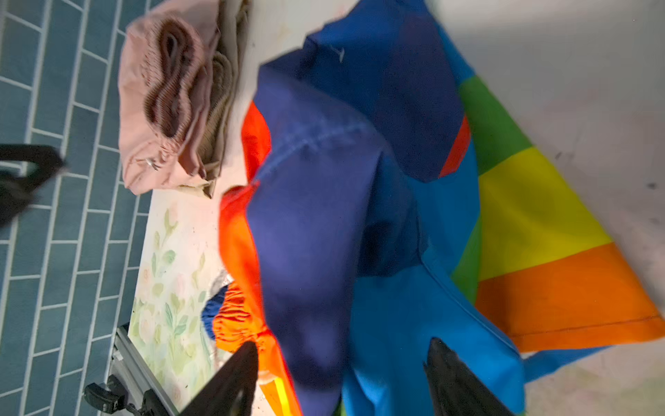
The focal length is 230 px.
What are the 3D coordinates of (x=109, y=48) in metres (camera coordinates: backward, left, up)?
(-0.455, 0.444, 0.305)

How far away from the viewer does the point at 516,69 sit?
0.178 metres

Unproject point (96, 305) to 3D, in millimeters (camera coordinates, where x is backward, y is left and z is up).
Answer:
(-514, 533, -184)

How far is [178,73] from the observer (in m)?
0.321

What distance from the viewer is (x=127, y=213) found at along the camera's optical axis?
52.5cm

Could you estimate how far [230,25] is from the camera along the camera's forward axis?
1.159 feet

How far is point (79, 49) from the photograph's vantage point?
0.427 metres

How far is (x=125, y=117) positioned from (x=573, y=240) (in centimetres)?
55.6

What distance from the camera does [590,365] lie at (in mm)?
147

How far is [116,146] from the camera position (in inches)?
19.26

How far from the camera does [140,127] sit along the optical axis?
35.0 centimetres

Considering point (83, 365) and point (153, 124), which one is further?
point (83, 365)

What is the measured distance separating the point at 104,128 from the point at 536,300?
71.5 cm

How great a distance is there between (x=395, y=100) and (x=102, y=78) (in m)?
0.597

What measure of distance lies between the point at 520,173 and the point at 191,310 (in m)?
0.479

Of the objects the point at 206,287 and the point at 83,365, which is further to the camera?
the point at 83,365

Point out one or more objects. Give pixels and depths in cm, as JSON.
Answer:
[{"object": "beige shorts", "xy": [223, 90], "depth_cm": 36.3}]

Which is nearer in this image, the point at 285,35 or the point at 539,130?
the point at 539,130
